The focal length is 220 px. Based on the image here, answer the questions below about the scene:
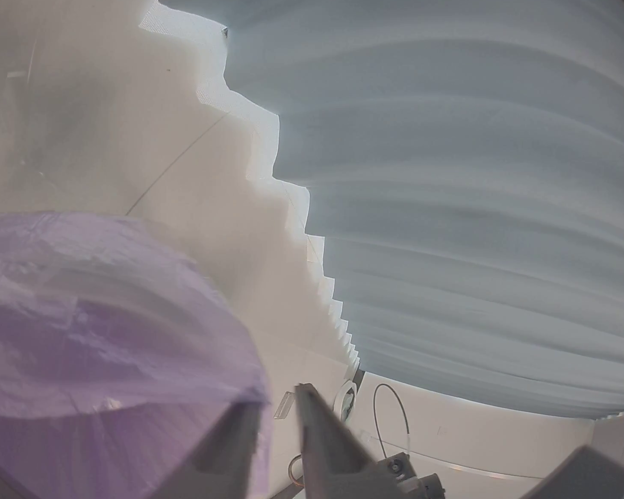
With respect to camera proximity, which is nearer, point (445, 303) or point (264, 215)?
point (264, 215)

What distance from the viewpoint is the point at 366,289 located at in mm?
782

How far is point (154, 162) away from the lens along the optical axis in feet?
0.848

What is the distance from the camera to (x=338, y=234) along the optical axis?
58.0 cm

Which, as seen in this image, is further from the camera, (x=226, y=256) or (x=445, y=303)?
(x=445, y=303)

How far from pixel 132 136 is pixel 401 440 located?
2.357 meters

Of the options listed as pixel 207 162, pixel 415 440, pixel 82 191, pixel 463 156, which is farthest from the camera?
pixel 415 440

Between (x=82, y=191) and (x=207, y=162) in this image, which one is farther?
(x=207, y=162)

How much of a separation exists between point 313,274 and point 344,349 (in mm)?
849

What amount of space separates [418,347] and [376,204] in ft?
2.700

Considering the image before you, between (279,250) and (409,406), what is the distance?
6.270 ft

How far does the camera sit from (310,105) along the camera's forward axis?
390 millimetres

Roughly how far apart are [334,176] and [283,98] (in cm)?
17.3

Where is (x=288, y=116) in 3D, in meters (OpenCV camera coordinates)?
(-0.040, -0.278, 0.428)

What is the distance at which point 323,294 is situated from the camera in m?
0.898

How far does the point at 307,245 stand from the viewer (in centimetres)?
71.2

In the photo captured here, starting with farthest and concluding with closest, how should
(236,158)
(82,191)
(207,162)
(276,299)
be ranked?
(276,299)
(236,158)
(207,162)
(82,191)

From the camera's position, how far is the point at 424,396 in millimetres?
1586

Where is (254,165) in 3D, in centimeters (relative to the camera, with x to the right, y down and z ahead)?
(-11.7, -18.3, 45.4)

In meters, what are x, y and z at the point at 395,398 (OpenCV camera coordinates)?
(0.777, 1.271, 1.656)

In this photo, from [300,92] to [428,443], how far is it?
7.666 ft

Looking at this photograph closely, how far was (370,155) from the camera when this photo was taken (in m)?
0.367

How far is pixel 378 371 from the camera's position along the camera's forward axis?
172.0 cm
